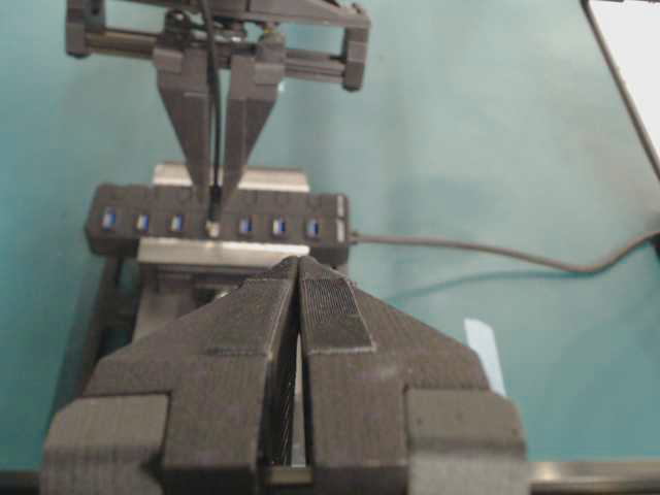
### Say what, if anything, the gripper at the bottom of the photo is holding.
Nothing

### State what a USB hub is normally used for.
It is used to connect several USB devices to one computer.

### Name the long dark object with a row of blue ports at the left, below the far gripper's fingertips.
A USB hub

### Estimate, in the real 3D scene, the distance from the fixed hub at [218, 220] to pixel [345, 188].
~13.4 cm

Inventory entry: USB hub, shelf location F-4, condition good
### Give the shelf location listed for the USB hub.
F-4

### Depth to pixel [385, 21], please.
~63.2 cm

